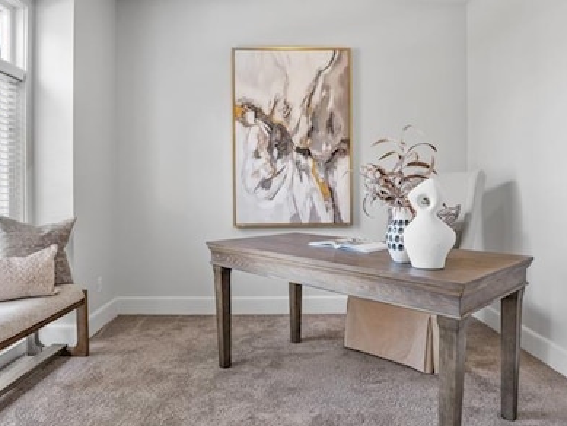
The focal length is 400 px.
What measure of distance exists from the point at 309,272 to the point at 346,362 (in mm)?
893

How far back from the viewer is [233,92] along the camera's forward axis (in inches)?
129

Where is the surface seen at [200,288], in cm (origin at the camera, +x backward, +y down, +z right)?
(-340, 61, -69)

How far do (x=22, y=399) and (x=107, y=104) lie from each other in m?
2.10

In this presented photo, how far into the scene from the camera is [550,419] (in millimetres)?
1825

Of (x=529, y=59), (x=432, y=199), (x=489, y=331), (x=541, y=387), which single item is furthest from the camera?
(x=489, y=331)

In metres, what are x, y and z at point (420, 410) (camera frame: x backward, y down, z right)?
(-1.91, 0.91, 0.64)

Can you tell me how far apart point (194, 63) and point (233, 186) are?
1.06 metres

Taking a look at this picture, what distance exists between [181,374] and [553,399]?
1.90 metres

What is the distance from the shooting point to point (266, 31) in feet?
10.7

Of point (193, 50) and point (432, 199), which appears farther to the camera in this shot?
point (193, 50)

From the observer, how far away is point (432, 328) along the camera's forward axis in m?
2.28

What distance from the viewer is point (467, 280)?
4.50 ft

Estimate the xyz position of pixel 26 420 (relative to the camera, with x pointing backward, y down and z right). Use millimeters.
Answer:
(-1848, 911, -1131)

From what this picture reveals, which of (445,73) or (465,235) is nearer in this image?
(465,235)

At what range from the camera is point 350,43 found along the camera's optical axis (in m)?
3.29

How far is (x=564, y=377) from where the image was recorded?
2.22m

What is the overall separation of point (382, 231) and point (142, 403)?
219 cm

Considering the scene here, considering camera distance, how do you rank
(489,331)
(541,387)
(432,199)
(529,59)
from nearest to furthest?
1. (432,199)
2. (541,387)
3. (529,59)
4. (489,331)

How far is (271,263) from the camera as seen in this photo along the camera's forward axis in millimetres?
2031

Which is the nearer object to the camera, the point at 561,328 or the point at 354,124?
the point at 561,328

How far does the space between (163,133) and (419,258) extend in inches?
97.3

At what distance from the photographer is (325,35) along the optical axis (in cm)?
328
